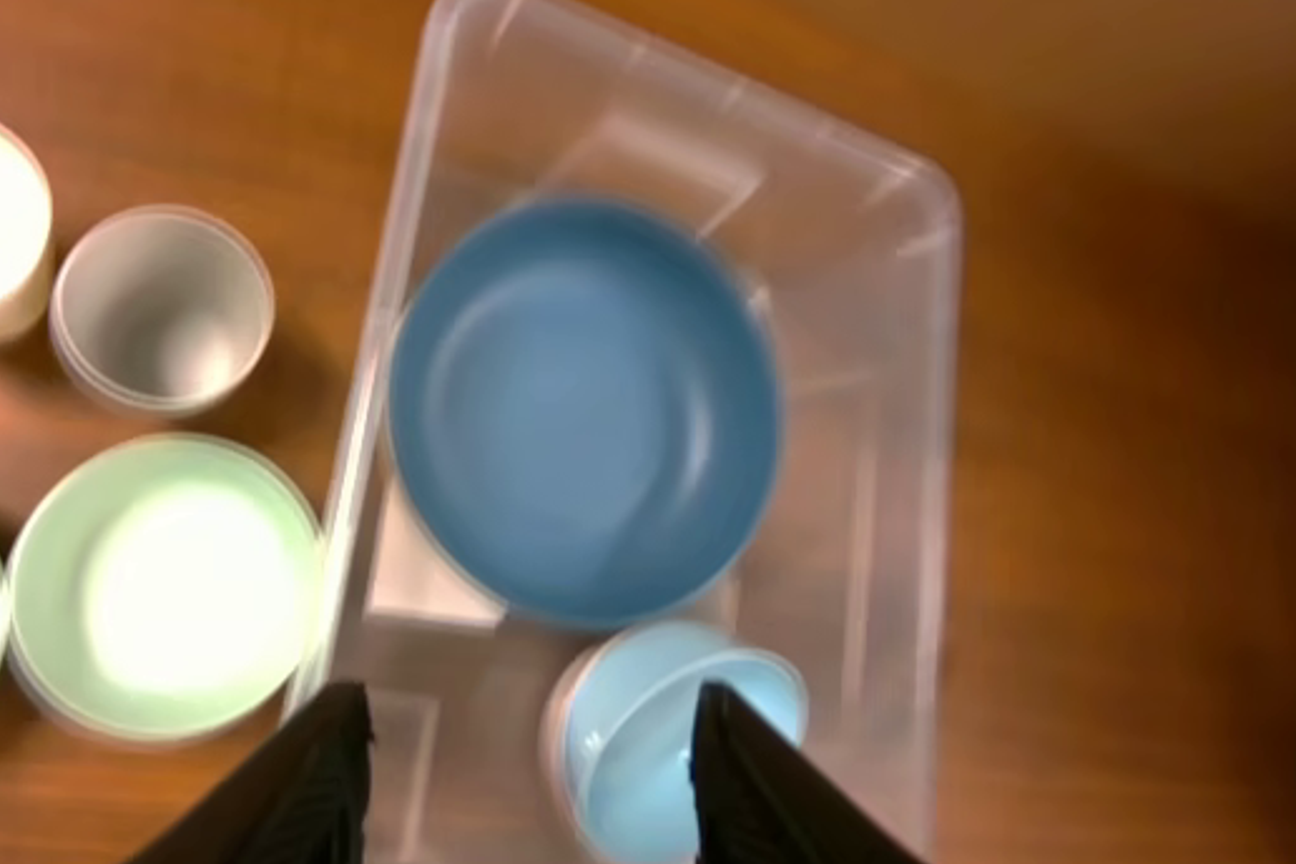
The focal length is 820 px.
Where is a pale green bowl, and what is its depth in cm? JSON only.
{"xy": [169, 546], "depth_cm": 37.0}
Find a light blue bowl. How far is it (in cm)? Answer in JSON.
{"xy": [621, 717], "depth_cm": 39.1}
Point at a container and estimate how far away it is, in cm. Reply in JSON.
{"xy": [566, 106], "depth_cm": 37.8}
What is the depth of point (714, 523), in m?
0.44
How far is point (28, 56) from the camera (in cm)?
38.2
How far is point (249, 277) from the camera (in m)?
0.33
